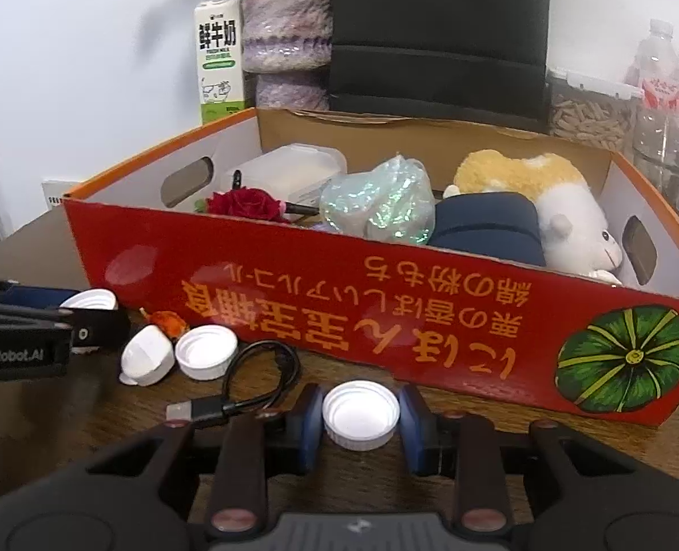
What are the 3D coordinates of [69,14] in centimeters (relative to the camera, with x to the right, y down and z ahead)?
(-65.2, -63.1, 71.8)

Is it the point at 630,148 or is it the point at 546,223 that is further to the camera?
the point at 630,148

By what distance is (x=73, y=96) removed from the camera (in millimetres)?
839

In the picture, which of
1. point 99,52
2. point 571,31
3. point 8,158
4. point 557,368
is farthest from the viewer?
point 8,158

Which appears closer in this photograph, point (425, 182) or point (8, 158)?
point (425, 182)

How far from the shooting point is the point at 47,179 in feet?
3.392

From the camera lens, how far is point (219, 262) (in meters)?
0.180

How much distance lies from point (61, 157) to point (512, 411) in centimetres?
122.2

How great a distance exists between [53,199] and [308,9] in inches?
39.73

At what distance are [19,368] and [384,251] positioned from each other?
0.141 m

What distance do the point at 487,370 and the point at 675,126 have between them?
45.1 cm

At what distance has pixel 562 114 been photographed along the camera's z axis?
413mm

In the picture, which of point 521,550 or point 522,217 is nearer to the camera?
point 521,550

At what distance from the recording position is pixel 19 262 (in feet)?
0.977

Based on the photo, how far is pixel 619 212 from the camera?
10.28 inches

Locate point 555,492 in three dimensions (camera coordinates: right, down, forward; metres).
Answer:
(0.038, 0.038, 0.061)

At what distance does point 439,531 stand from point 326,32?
0.570 m

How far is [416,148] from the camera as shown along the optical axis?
35.3 centimetres

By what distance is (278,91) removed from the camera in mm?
532

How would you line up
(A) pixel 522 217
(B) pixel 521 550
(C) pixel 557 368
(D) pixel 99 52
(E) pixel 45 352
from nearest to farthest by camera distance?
1. (B) pixel 521 550
2. (E) pixel 45 352
3. (C) pixel 557 368
4. (A) pixel 522 217
5. (D) pixel 99 52

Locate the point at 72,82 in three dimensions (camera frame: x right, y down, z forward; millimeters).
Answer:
(-657, -479, 814)

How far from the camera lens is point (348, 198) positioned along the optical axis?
0.235 metres

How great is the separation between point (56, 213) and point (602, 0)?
2.345ft
